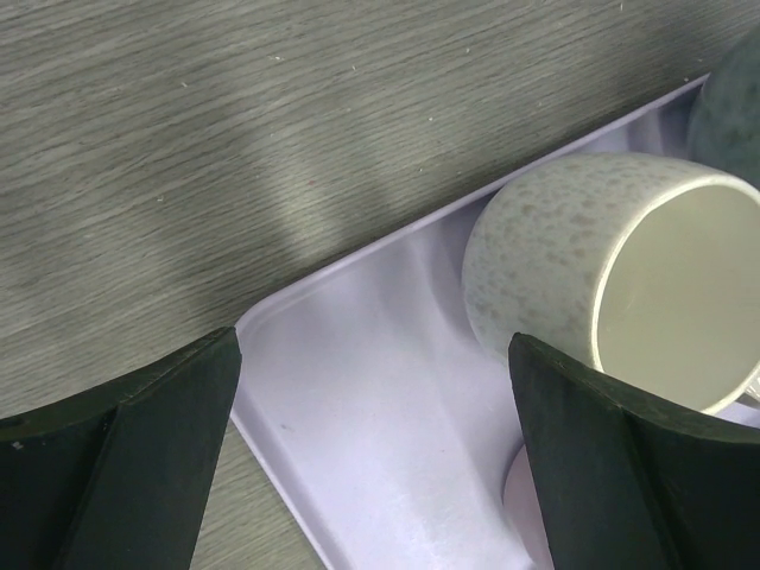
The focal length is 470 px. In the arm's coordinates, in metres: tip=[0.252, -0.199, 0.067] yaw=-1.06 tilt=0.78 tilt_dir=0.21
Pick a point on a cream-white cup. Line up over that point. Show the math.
Cream-white cup: pixel (663, 230)
Spot straight below the gripper: (339, 309)
Gap right in the image ≈ 0.112 m
Gap up in the image ≈ 0.036 m
Image right, in the arm's axes = (cos(yaw), sin(yaw)) = (cos(-1.06), sin(-1.06)) = (0.489, -0.872)
Image up, in the arm's axes = (-sin(yaw), cos(yaw)) = (0.872, 0.489)
Move = gap right × image right + gap up × image up = 0.112 × (0.489, -0.872) + 0.036 × (0.872, 0.489) = (0.086, -0.080) m
New position = tip + move = (0.252, -0.199) + (0.086, -0.080) = (0.338, -0.279) m
Length of the move = √(0.086² + (-0.080)²) = 0.117 m
Lined up already (within 0.02 m)? 0.117 ≥ 0.02, so no
